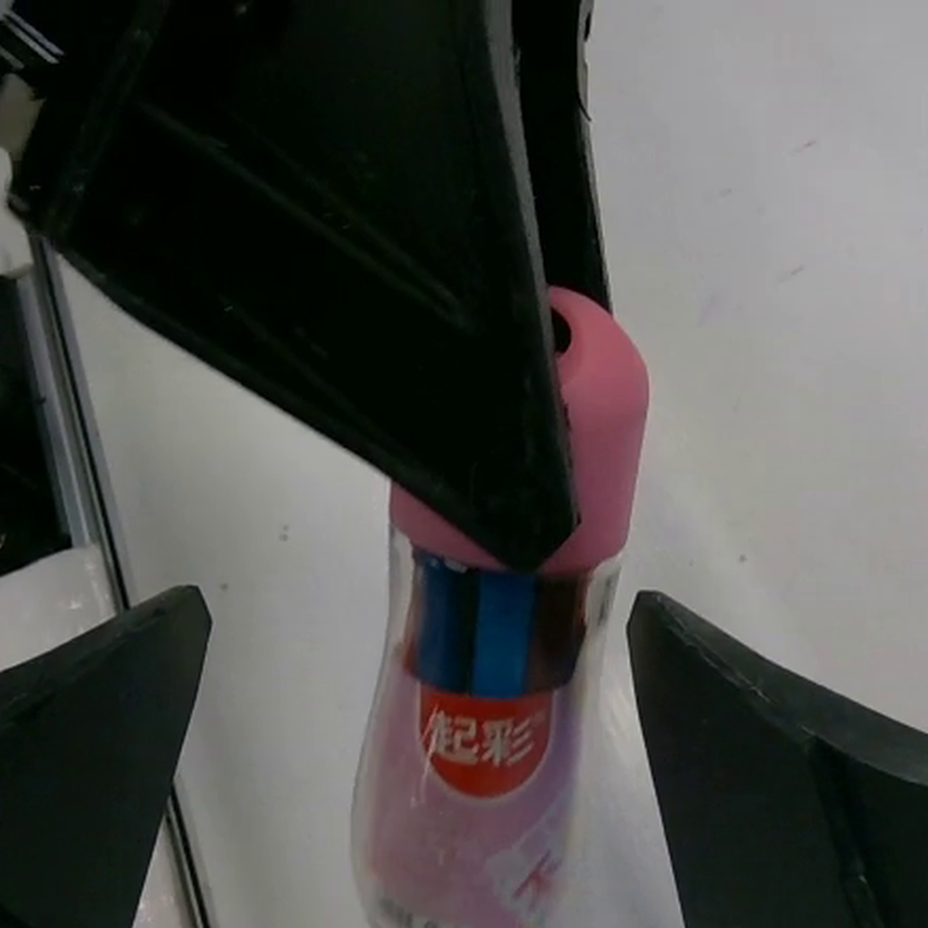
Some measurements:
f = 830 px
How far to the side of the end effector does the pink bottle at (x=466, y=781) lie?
Right by 1.0 cm
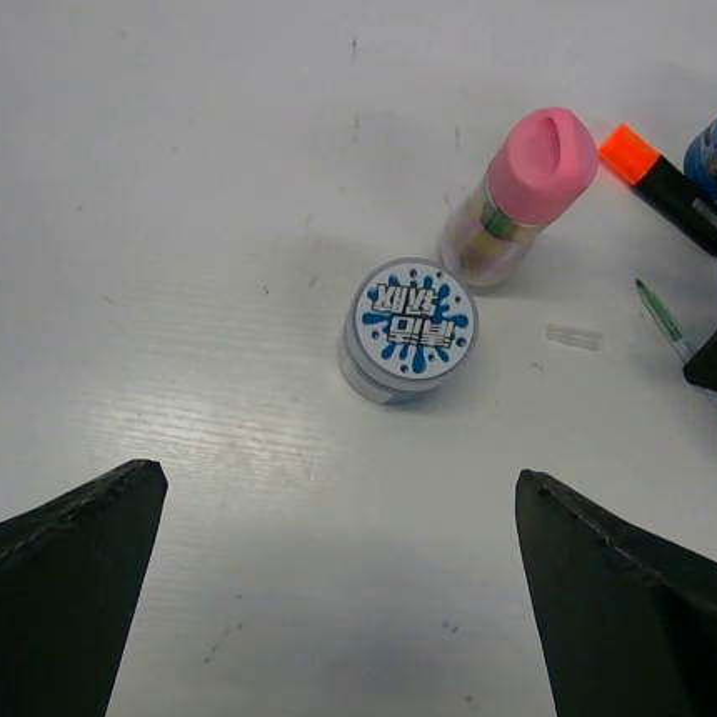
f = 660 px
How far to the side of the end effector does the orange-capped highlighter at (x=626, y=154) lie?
Right by 16.9 cm
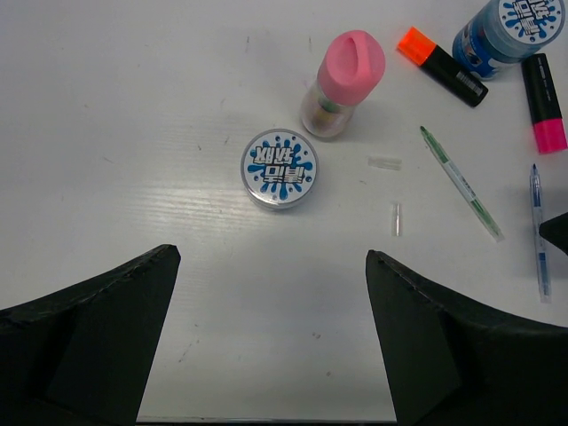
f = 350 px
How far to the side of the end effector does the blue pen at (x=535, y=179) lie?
Right by 27.1 cm
